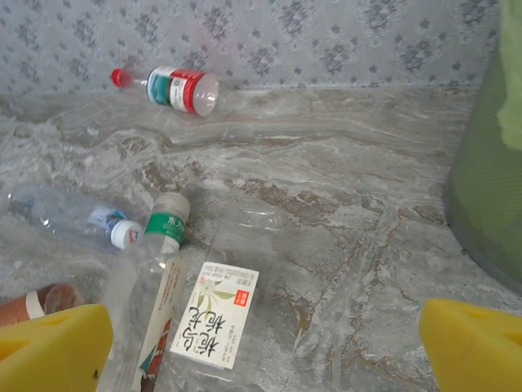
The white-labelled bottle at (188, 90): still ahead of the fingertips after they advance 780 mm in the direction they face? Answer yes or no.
no

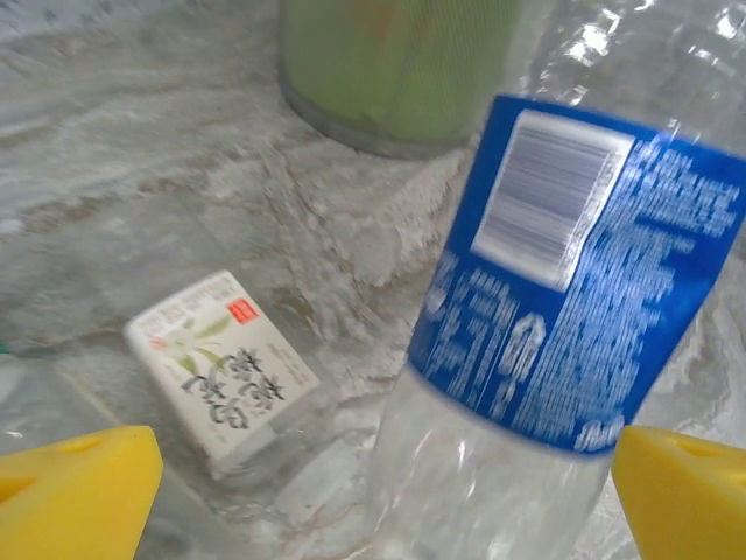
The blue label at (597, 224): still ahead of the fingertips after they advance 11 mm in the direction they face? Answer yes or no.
yes

